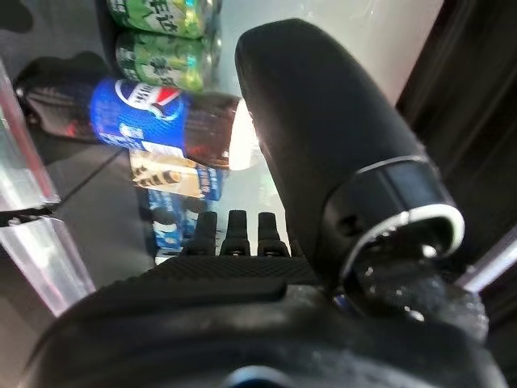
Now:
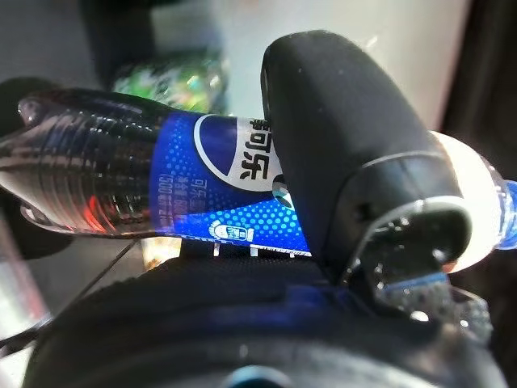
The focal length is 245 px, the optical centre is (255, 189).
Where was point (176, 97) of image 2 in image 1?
hidden
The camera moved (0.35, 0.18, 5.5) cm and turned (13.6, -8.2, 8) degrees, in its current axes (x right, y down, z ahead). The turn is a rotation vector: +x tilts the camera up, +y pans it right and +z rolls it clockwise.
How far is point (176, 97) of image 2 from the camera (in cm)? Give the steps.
Same point in image 1: hidden, so can't triangulate
Depth ≈ 26.0 cm
